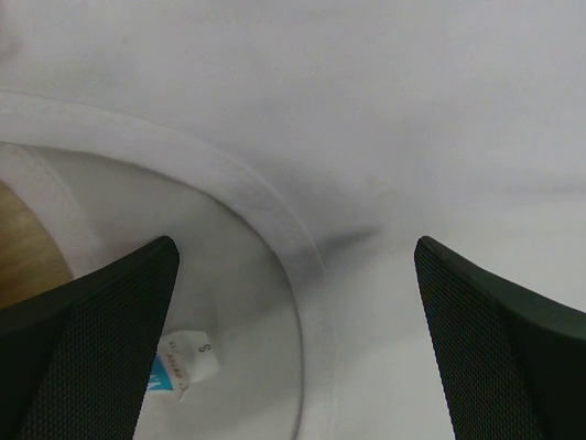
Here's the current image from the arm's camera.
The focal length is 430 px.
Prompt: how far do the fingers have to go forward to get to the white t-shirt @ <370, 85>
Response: 54 mm

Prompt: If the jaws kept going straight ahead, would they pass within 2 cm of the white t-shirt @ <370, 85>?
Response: No

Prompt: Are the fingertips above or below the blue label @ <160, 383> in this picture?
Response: Above

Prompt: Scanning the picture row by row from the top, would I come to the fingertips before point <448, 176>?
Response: No

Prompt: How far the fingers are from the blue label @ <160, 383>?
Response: 74 mm

